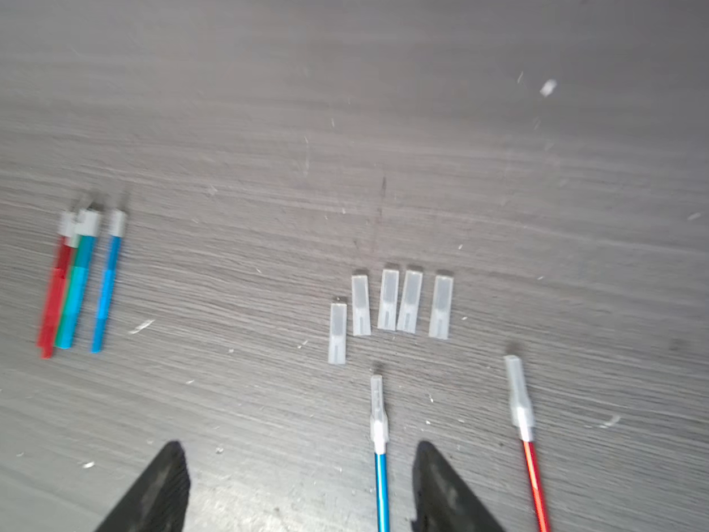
Prompt: Depth to pixel 700,495, please. Tell me briefly.
Response: 27.0 centimeters, roughly.

Prompt: Distance of the blue capped knife at 380,486 from the lens? Answer in a sentence.
Response: I'd estimate 28.2 centimeters.

Prompt: what depth is pixel 446,135 at
Tell me briefly.
Response: About 30.3 centimeters.

Prompt: Is pixel 663,156 less than 10 centimeters away from where the picture was taken? Return a boolean.
Response: false

Prompt: Please report the distance between the lens and pixel 686,430. Answer in a sentence.
Response: The depth is 27.4 centimeters.

Prompt: Compute the norm of the vector from pixel 663,156 to the blue capped knife at 380,486. Tell me briefly.
Response: Roughly 29.0 centimeters in a straight line.

Prompt: In three-dimensional space, how far apart are pixel 440,323 and pixel 686,430? Tell me briefly.
Response: About 15.7 centimeters apart.

Prompt: is pixel 440,323 closer than 60 centimeters to the camera
Return a boolean.
Response: true

